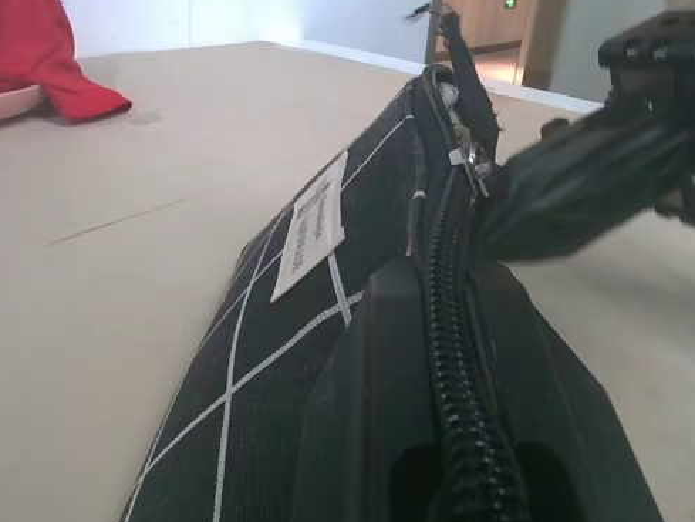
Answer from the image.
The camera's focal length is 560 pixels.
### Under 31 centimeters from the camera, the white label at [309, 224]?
Yes.

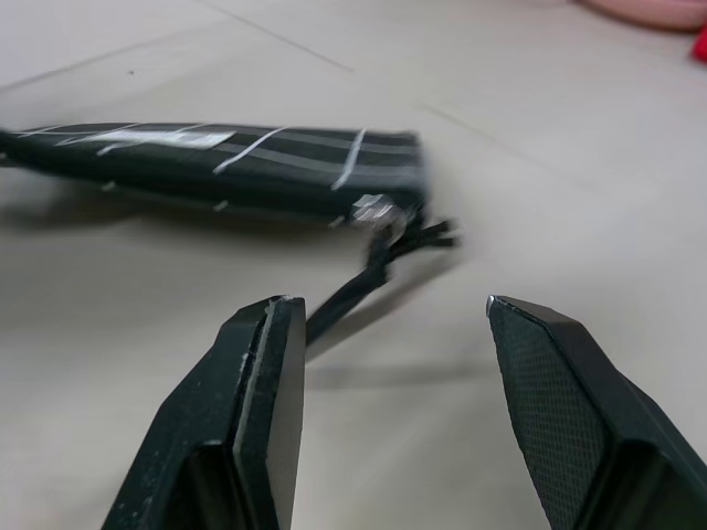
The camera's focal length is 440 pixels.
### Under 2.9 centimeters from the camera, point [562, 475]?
No.

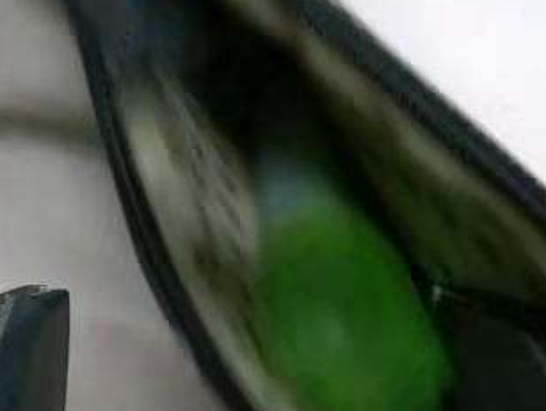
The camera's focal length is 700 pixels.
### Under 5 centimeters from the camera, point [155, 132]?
No.

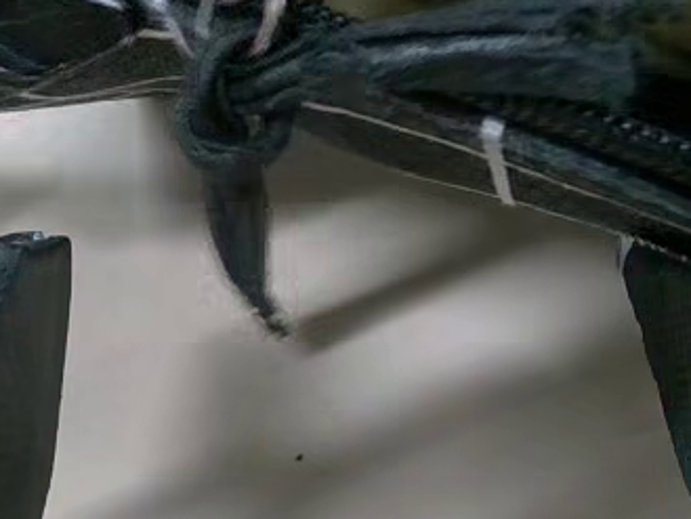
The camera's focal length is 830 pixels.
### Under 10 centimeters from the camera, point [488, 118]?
Yes.

